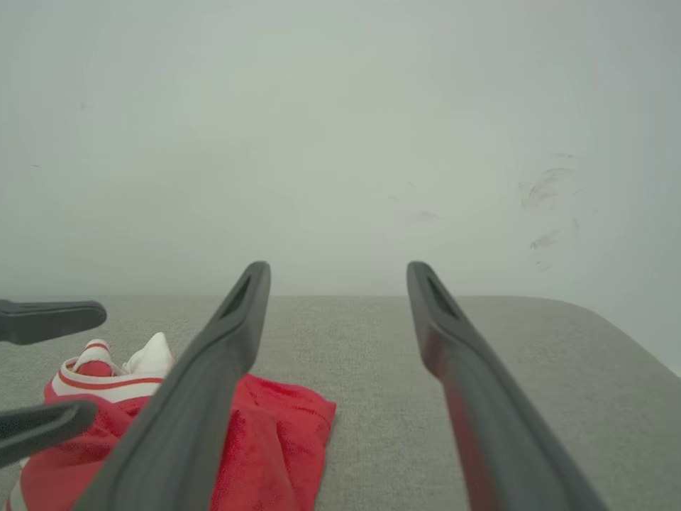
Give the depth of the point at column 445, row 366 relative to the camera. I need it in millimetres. 78 mm
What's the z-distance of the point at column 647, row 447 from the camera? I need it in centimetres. 25 cm
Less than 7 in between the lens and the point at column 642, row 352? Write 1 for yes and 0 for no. 0
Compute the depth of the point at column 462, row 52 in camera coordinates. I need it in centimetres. 49 cm
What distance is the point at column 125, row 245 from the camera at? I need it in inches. 24 in
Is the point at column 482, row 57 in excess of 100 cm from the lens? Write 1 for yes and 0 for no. 0
